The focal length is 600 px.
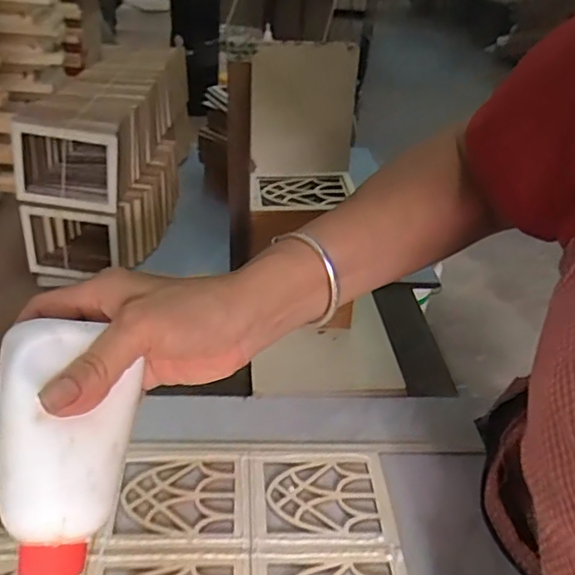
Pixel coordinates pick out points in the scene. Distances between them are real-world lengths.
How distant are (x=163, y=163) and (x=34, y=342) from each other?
16.16 inches

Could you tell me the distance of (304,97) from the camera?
475mm

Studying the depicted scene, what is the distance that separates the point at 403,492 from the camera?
15.34 inches

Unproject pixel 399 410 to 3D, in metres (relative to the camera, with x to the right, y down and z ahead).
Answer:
(0.085, 0.093, 0.456)

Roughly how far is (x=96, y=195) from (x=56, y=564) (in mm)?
354

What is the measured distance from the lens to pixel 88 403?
10.97 inches

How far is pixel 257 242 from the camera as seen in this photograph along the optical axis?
45.9 cm

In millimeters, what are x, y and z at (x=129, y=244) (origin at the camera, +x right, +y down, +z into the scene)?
(-153, -42, 580)

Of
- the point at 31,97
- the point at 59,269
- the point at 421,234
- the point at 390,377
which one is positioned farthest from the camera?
the point at 31,97

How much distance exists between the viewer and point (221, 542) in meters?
0.348

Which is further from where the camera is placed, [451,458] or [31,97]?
[31,97]

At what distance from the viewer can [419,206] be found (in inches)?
14.04

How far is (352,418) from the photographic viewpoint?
44.5cm

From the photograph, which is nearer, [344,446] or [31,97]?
[344,446]

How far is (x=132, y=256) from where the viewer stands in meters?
0.596

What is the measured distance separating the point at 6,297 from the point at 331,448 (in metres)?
0.356

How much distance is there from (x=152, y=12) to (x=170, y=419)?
154.6 cm

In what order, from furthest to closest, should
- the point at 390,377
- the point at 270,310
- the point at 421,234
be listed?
the point at 390,377 → the point at 421,234 → the point at 270,310

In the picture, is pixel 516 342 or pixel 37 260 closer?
pixel 37 260

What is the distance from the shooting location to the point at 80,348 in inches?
11.24

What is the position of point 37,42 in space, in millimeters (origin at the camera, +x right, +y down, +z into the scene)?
(-325, -319, 770)

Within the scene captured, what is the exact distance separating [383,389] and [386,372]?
17mm

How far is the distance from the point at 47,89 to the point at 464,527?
74.5 cm
